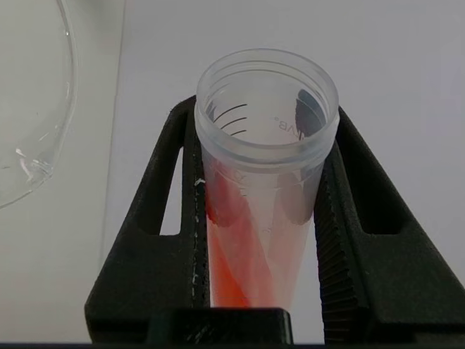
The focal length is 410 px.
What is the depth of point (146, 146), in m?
0.375
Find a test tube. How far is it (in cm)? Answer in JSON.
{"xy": [267, 99], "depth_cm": 12.4}
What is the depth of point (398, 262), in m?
0.074
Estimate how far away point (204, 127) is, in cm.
9.8
